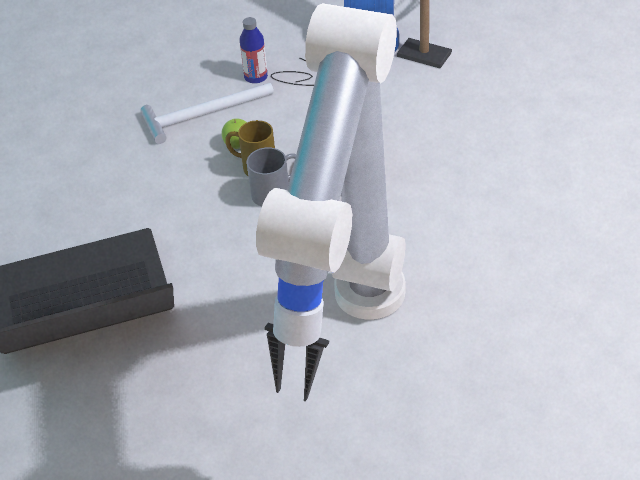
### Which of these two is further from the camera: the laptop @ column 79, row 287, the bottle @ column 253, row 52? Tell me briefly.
the bottle

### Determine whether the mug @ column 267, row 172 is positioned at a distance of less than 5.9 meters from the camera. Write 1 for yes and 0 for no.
1

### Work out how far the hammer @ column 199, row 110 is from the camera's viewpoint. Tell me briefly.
Close to 2.56 meters.

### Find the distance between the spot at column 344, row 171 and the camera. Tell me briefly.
1.66 meters or so.

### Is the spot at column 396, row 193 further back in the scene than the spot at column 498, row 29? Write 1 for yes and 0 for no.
0

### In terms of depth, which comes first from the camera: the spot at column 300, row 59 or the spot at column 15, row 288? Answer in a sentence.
It's the spot at column 15, row 288.

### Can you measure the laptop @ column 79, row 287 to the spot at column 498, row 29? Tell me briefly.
Straight line: 1.18 meters.

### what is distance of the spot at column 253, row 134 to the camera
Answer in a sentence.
That's 2.42 meters.

